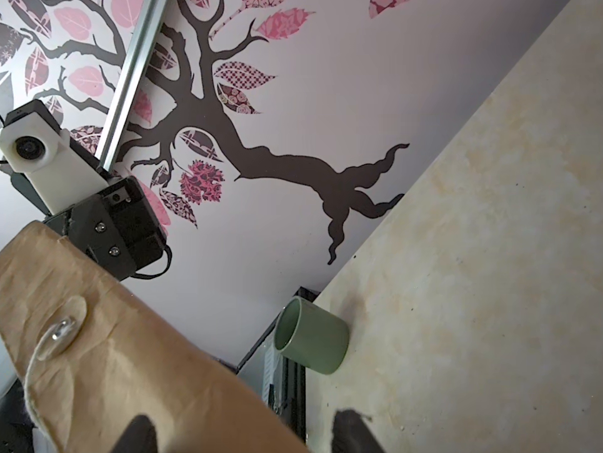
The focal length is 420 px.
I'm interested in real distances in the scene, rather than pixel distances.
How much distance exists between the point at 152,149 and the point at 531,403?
0.598m

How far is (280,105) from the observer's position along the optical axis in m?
0.652

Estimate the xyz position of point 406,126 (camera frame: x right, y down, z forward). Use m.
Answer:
(0.157, -0.147, 0.673)

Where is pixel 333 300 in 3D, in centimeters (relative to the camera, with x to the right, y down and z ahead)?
(4.5, 10.8, 70.6)

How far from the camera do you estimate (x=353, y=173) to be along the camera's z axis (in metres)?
0.717

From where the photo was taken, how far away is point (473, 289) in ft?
1.485

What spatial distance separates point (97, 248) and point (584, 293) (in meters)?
0.363

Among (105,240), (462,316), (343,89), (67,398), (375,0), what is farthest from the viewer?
(343,89)

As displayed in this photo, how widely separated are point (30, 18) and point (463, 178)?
651 mm

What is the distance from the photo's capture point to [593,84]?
432mm

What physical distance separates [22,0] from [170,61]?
0.233 m

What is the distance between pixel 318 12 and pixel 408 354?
0.428 metres

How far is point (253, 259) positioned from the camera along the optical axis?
2.686 ft

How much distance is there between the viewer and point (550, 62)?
1.626ft

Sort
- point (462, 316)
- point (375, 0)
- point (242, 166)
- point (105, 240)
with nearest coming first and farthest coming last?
1. point (105, 240)
2. point (462, 316)
3. point (375, 0)
4. point (242, 166)

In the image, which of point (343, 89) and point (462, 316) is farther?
point (343, 89)

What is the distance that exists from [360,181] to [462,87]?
0.199 m

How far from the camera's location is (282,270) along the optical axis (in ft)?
2.735

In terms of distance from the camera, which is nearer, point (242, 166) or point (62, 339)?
point (62, 339)

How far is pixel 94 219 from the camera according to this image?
0.295m

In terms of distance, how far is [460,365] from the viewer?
16.76 inches

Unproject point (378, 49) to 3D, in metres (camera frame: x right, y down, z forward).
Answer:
(0.106, -0.239, 0.609)

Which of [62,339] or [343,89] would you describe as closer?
[62,339]
